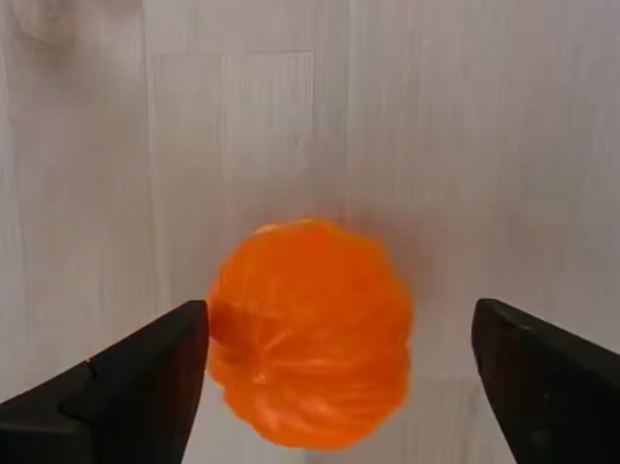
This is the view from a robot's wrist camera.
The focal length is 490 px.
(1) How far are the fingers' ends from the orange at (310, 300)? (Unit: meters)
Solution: 0.016 meters
